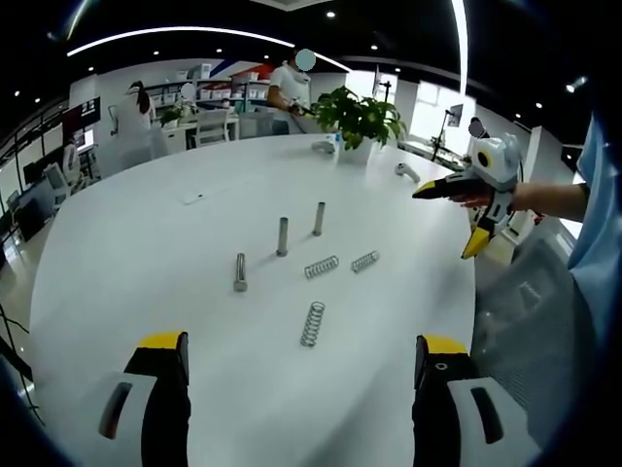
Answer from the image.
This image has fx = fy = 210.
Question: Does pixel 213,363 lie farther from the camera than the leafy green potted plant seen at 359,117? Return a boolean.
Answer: False

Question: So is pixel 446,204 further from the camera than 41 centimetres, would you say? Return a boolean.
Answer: True

